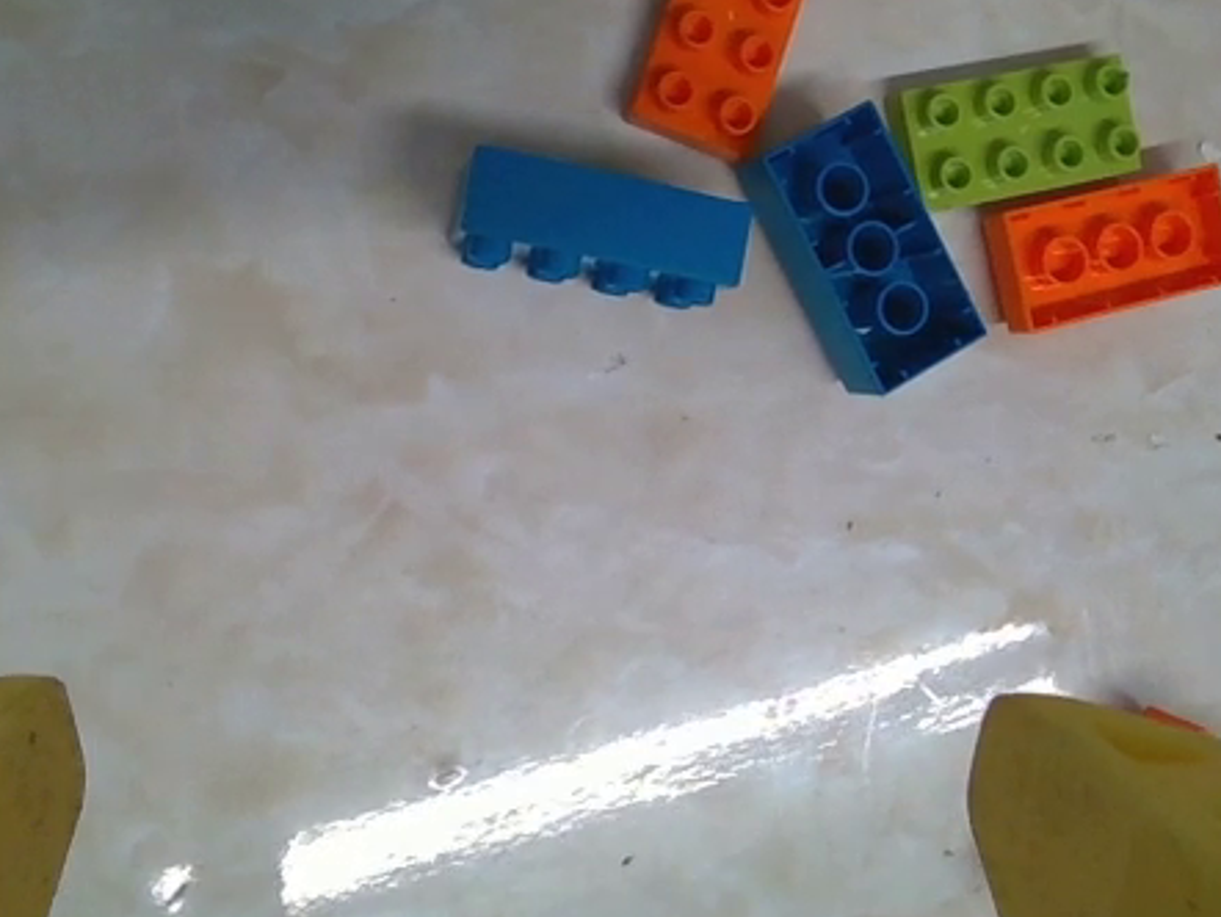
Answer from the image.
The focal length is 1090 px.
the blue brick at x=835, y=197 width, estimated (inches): 1.4
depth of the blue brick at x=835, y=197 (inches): 10.4
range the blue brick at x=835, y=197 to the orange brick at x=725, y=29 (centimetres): 4.9
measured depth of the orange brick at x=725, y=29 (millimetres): 266
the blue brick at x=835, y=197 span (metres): 0.063
